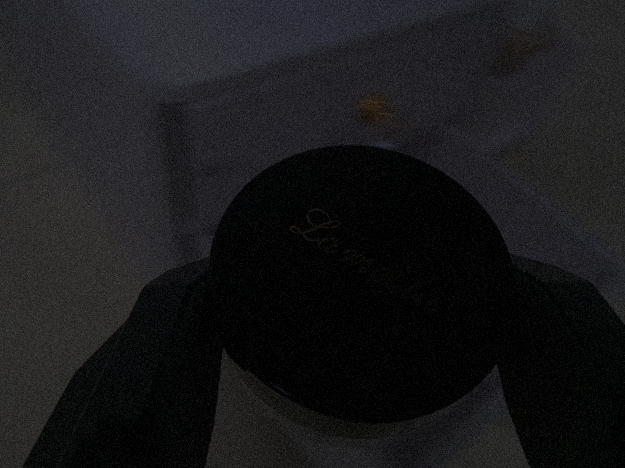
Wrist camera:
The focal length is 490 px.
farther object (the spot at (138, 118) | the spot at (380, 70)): The spot at (380, 70)
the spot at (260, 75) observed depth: 14.5 cm
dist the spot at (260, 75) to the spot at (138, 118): 3.9 cm
